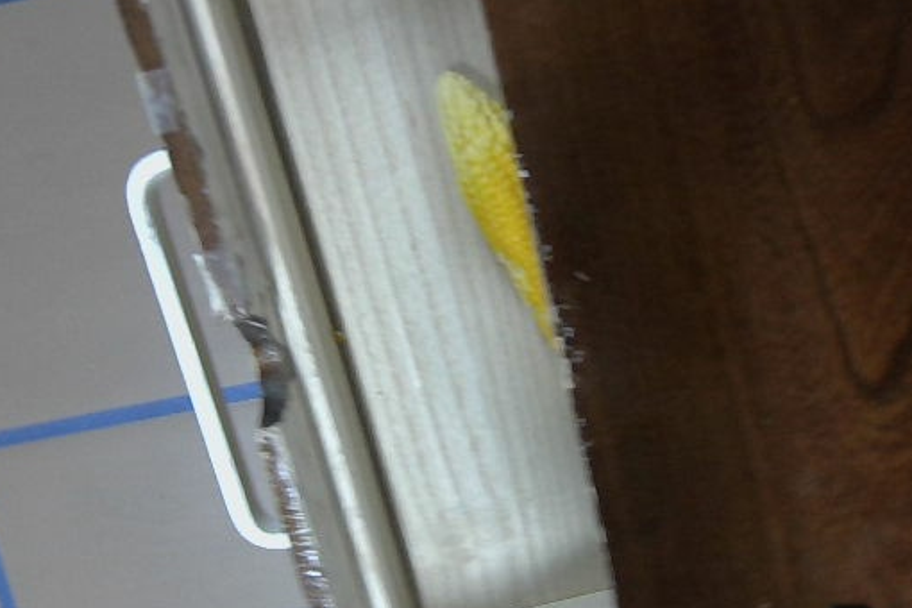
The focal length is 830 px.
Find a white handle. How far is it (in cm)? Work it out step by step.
Location: (151, 170)
Opposite edges: (140, 160), (262, 545)
Size in pixels = sqrt((262 - 140)^2 + (545 - 160)^2) = 404 px
True size ≈ 16.7 cm
Distance from the camera = focal length * true size / size in pixels = 830 * 16.7 / 404 = 34.3 cm
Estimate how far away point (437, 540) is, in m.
0.38
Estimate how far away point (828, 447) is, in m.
0.28
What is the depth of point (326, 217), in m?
0.35
